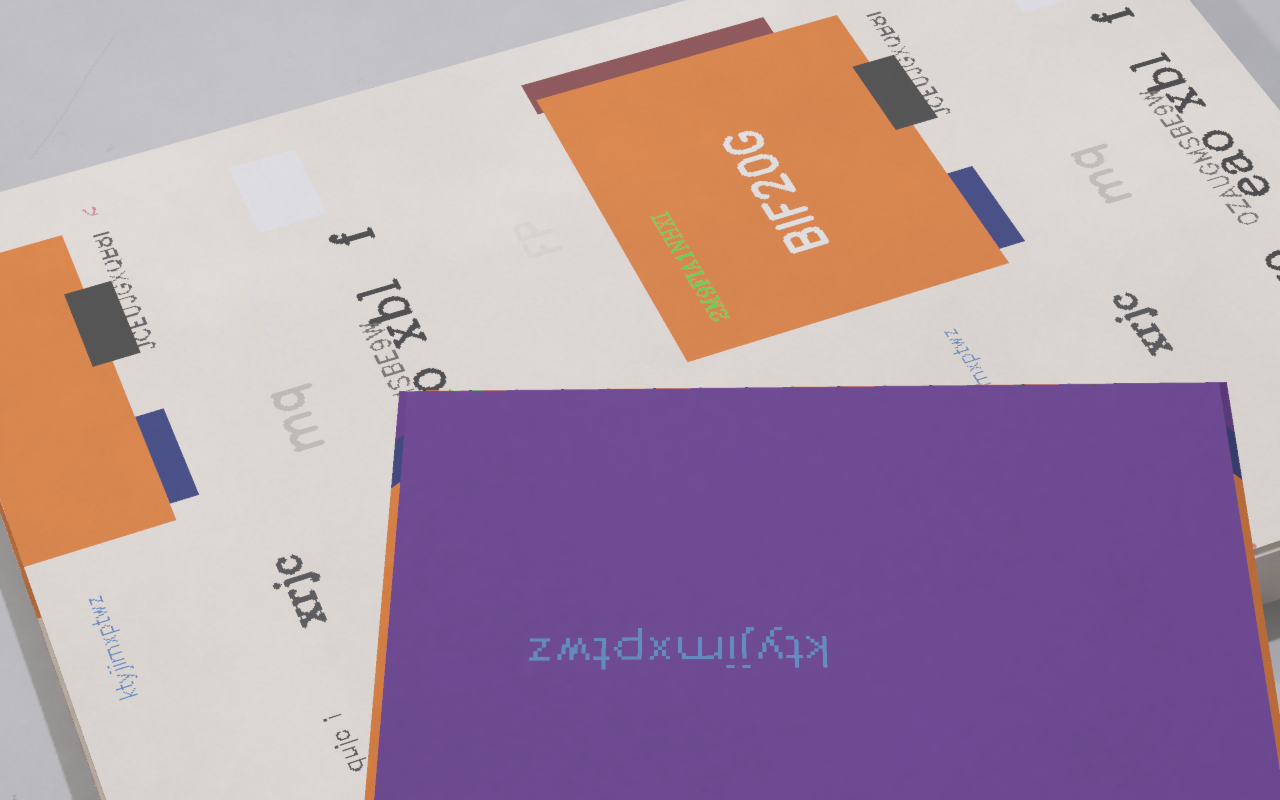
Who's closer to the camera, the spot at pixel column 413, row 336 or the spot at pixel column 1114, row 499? spot at pixel column 1114, row 499
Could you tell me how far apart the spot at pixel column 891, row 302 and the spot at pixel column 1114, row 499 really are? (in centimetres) 28
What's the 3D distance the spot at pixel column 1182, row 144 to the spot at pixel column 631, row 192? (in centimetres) 9
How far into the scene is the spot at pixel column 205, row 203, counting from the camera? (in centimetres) 54
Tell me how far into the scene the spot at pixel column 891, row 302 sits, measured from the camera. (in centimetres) 52
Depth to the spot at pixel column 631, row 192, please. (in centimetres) 54
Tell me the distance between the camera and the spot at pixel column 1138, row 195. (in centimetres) 54
